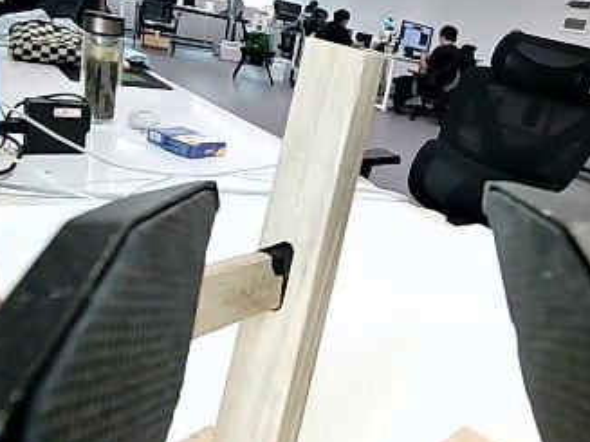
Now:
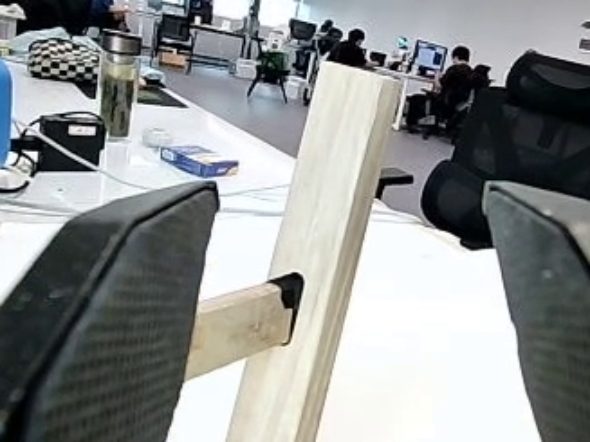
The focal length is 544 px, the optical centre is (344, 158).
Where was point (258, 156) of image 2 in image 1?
[246, 137]
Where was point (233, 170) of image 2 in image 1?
[221, 151]
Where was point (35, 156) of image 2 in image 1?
[20, 138]
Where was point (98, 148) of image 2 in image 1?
[84, 130]
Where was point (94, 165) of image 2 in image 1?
[81, 147]
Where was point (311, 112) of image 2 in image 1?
[296, 93]
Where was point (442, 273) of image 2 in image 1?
[428, 247]
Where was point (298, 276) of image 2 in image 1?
[288, 246]
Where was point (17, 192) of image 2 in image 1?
[4, 174]
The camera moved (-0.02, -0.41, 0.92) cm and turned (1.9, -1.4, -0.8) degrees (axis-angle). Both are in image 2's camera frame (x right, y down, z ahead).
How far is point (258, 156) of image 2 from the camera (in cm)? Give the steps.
In image 1: (246, 137)
Lens distortion: small
Corrected for the turn = (246, 137) rotated by (-1.9, 1.4, 0.8) degrees = (260, 154)
Shift in x = 260 − 258 = 2 px, too small to triangulate
Estimated depth ≈ 103.4 cm
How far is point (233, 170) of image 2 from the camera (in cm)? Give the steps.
In image 1: (221, 151)
Lens distortion: small
Corrected for the turn = (221, 151) rotated by (-1.9, 1.4, 0.8) degrees = (235, 167)
Shift in y = 167 − 170 = -3 px, too small to triangulate
Estimated depth ≈ 88.6 cm
